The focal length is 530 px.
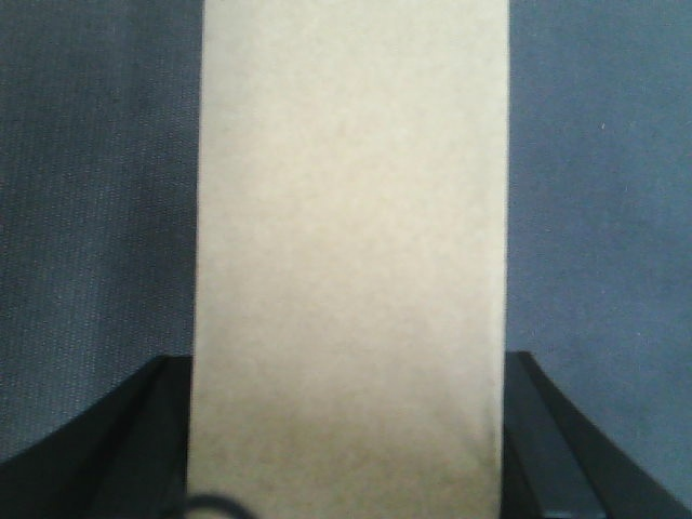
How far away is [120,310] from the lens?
0.240 metres

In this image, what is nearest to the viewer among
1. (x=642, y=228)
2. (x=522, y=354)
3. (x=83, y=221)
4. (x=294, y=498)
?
(x=294, y=498)

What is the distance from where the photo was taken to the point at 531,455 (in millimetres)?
74

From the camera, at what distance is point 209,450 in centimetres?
7.8

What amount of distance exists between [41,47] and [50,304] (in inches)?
4.63

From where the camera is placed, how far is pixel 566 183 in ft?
1.066

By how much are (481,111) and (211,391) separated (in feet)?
0.192

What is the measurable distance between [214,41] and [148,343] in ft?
0.617

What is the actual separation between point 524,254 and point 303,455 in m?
0.266

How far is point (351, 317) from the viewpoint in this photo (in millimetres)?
78

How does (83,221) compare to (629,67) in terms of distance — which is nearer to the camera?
(83,221)

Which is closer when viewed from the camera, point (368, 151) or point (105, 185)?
point (368, 151)

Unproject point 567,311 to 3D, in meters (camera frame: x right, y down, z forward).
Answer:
(0.136, 0.043, 0.315)

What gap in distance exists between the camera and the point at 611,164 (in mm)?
336

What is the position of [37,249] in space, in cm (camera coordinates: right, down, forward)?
(-13.0, 0.5, 23.5)

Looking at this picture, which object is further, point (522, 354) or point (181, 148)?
point (181, 148)

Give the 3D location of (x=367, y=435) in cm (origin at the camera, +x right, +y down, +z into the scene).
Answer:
(0.5, 2.8, 7.6)

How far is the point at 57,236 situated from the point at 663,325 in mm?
345

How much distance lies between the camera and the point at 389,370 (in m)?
0.077

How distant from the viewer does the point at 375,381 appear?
0.077 m

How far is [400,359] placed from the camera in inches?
3.02

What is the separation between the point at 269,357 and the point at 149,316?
182 mm

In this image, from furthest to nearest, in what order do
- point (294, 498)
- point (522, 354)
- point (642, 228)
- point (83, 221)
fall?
point (642, 228), point (83, 221), point (522, 354), point (294, 498)
